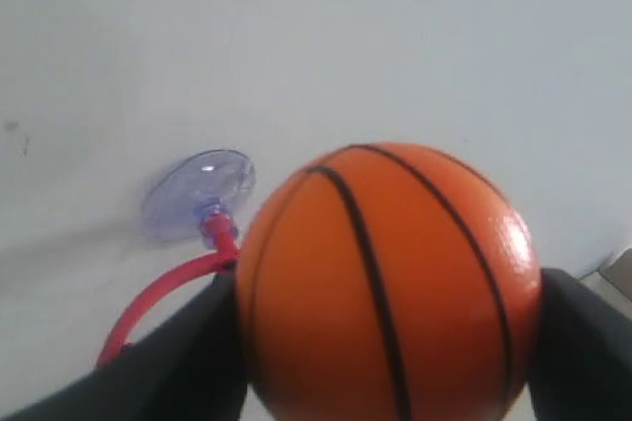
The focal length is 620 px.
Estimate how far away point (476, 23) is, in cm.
22.8
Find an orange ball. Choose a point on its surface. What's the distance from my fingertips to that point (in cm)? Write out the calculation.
Where the fingertips would meet: at (397, 344), depth ≈ 12.0 cm
Orange ball: at (389, 269), depth ≈ 9.5 cm
Forward = object depth - fingertip depth = 9.5 - 12.0 = -2.5 cm
Right of the fingertips ≈ -0.2 cm
Down from the fingertips ≈ -1.8 cm
Total distance = √(forward² + right² + down²) = √((-2.5)² + (-0.2)² + (-1.8)²) = 3.1 cm
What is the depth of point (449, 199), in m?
0.103
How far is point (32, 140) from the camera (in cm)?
14.6
